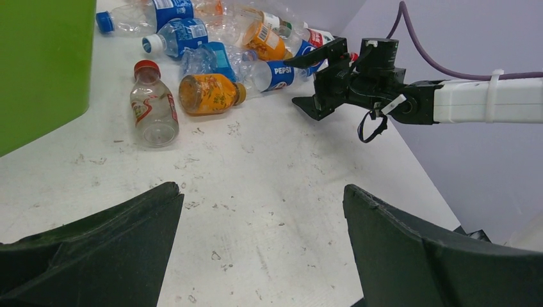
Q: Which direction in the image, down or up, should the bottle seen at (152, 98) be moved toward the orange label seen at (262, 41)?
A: up
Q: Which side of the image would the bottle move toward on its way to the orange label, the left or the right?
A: right
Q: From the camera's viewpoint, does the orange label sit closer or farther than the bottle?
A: farther
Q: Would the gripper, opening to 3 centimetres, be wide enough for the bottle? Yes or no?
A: no
